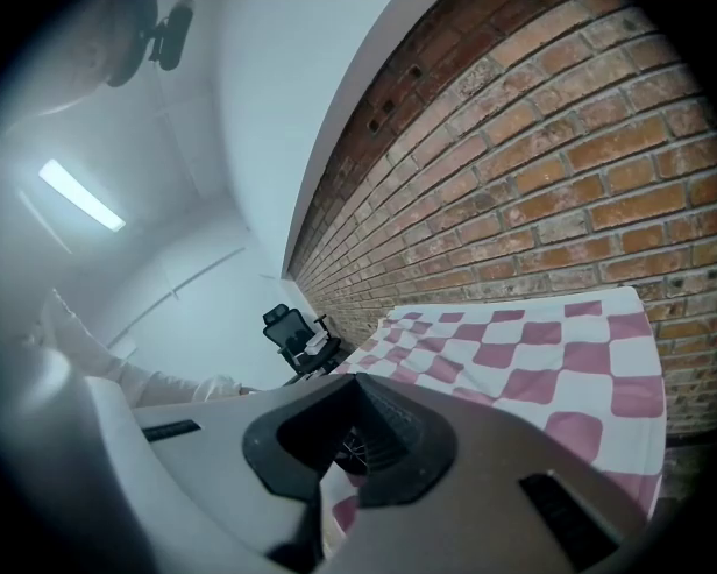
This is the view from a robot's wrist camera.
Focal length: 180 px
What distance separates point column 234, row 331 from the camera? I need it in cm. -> 215.6 centimetres
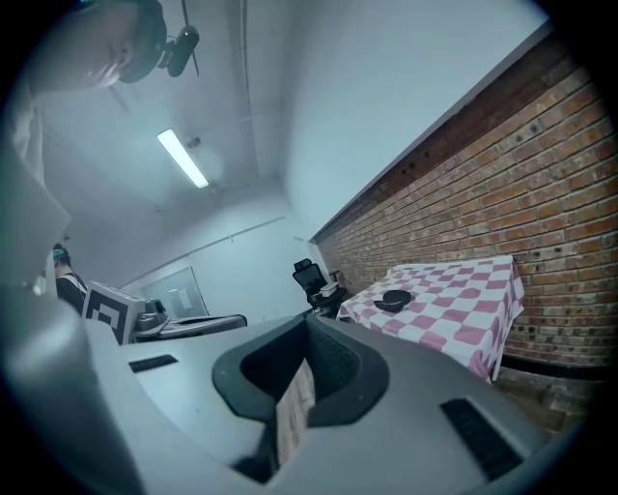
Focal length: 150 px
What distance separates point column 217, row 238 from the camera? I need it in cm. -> 279.3 centimetres
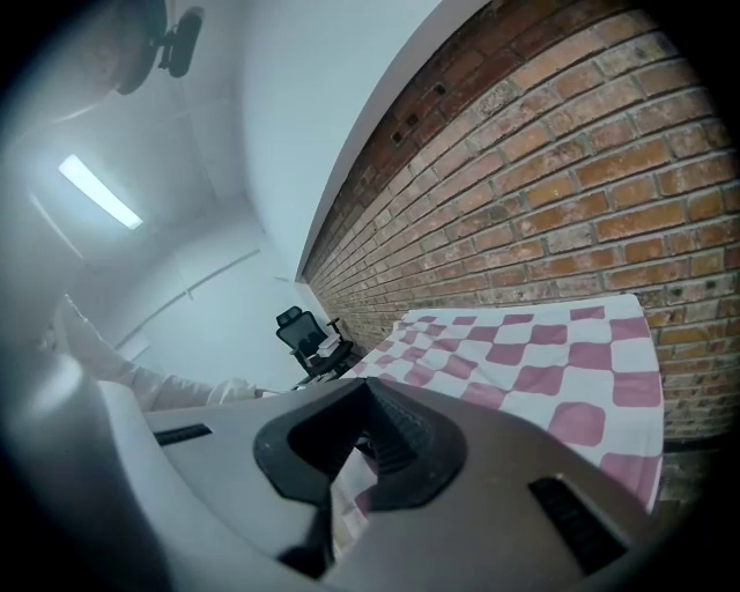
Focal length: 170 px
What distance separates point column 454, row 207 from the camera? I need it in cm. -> 44.6 centimetres
